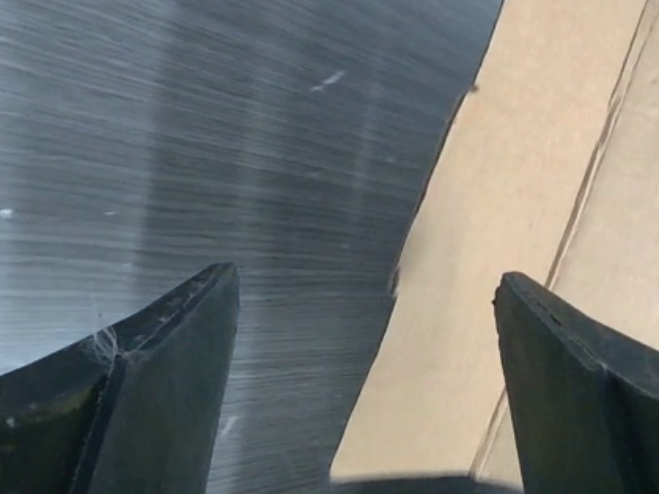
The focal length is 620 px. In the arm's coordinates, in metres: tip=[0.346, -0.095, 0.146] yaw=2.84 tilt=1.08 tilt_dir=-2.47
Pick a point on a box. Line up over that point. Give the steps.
Box: pixel (658, 151)
Spot straight below the gripper: (116, 228)
Gap right in the image ≈ 0.103 m
Gap up in the image ≈ 0.031 m
Image right, in the arm's axes = (cos(yaw), sin(yaw)) = (cos(2.84), sin(2.84)) = (-0.955, 0.297)
Image up, in the arm's axes = (-sin(yaw), cos(yaw)) = (-0.297, -0.955)
Move = gap right × image right + gap up × image up = 0.103 × (-0.955, 0.297) + 0.031 × (-0.297, -0.955) = (-0.108, 0.001) m
Goal = tip + move = (0.346, -0.095) + (-0.108, 0.001) = (0.238, -0.094) m
Distance to move = √((-0.108)² + 0.001²) = 0.108 m
Already lined up (within 0.02 m)? 0.108 ≥ 0.02, so no
